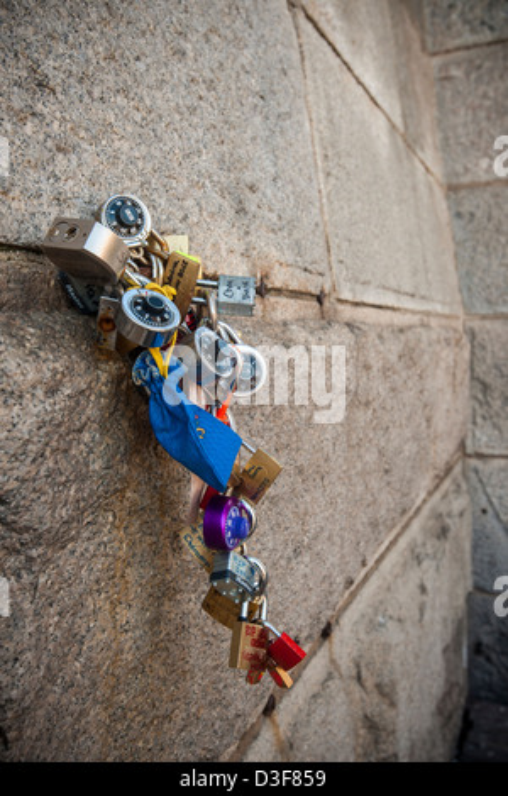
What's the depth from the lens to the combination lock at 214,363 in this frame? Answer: 67.4 centimeters
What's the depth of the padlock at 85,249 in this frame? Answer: 57.8 centimeters
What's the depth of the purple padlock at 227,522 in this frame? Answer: 68.5 centimeters
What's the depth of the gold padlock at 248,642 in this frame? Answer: 69.2 centimeters
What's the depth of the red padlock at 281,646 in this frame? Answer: 69.9 centimeters
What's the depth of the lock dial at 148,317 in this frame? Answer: 61.0 centimeters
